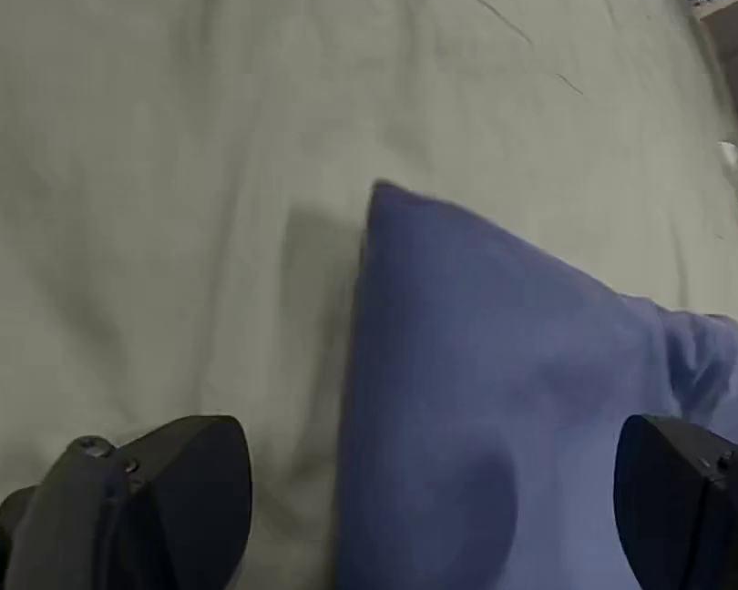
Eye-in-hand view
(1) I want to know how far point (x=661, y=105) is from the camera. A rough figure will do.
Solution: around 41 centimeters
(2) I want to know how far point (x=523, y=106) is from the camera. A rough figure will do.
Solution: around 21 centimeters
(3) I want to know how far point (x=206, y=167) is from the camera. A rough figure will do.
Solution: around 10 centimeters
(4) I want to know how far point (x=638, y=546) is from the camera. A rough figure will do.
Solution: around 9 centimeters
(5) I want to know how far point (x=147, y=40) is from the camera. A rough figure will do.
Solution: around 9 centimeters
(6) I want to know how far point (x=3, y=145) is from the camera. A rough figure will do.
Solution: around 7 centimeters
